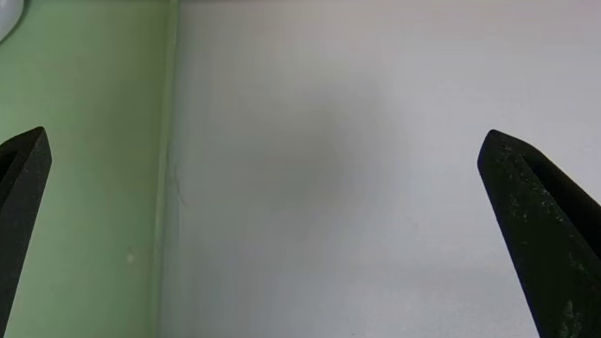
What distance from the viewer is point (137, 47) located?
26.0cm

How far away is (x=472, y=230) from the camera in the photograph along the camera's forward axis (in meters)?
0.24

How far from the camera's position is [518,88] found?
254 mm

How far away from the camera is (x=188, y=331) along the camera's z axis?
0.783 feet

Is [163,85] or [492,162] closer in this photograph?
[492,162]

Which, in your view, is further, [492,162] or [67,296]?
[67,296]

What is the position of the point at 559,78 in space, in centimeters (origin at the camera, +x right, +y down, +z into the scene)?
(10.7, -3.8, 25.4)

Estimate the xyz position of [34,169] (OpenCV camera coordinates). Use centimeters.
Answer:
(-5.6, 0.0, 11.1)

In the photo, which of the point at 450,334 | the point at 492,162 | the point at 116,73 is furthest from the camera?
the point at 116,73

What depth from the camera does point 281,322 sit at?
239 mm

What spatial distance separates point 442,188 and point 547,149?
4.5cm

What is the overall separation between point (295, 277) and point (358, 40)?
108 millimetres

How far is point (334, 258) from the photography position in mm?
243

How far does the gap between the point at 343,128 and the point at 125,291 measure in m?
0.12

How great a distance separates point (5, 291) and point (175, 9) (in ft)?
0.62

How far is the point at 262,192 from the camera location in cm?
24.8

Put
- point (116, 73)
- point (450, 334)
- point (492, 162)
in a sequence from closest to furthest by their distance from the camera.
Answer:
point (492, 162) → point (450, 334) → point (116, 73)

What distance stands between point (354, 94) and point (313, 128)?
0.02 metres

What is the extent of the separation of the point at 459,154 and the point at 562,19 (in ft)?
0.24

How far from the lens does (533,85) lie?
0.25m

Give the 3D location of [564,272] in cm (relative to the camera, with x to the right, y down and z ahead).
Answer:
(4.4, 1.8, 10.2)

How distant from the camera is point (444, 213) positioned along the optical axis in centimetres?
24.5
